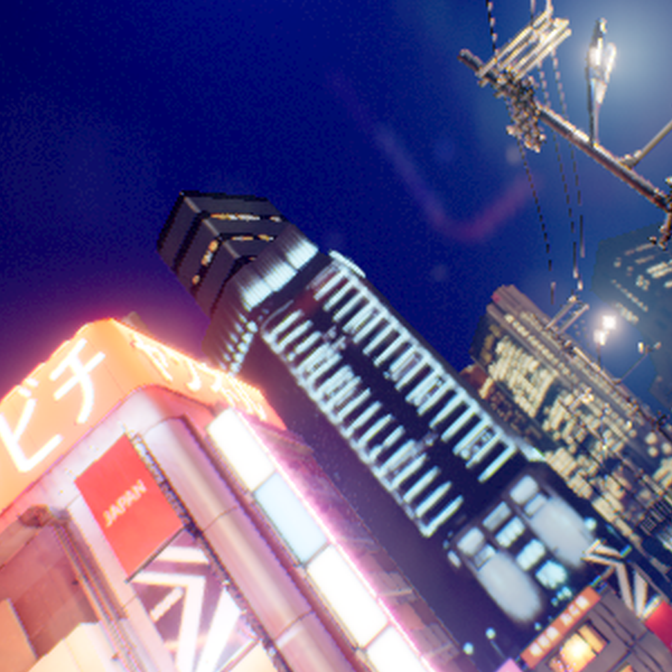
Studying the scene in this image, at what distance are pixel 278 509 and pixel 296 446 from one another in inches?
494

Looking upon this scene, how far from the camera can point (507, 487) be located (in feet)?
246

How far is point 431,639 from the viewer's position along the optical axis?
112 ft

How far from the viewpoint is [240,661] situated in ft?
79.3

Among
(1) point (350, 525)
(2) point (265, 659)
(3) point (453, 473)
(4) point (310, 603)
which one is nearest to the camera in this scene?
(2) point (265, 659)

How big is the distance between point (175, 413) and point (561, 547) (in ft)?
177

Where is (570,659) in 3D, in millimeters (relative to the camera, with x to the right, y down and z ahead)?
(14394, 19390, 44644)

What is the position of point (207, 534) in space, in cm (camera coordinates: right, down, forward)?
(-440, 689, 2680)

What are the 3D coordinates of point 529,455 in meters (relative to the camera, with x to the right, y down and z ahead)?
(20.54, 12.29, 75.05)

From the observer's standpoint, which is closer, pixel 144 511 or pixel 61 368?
pixel 144 511

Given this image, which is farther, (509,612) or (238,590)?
(509,612)

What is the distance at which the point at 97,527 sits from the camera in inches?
1118

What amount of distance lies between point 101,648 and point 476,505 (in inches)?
2216

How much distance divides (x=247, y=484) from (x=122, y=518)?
4562 millimetres

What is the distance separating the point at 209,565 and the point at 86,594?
5448 mm

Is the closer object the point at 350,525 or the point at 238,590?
the point at 238,590

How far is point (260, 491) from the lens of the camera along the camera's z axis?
28408 mm

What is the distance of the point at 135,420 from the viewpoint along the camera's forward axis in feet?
95.8

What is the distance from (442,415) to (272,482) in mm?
53093

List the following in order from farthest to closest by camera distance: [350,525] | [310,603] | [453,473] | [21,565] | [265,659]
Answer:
[453,473] → [350,525] → [21,565] → [310,603] → [265,659]

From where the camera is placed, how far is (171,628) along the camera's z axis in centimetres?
2529

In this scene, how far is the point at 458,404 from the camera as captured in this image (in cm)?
7912

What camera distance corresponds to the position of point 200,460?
92.5 feet
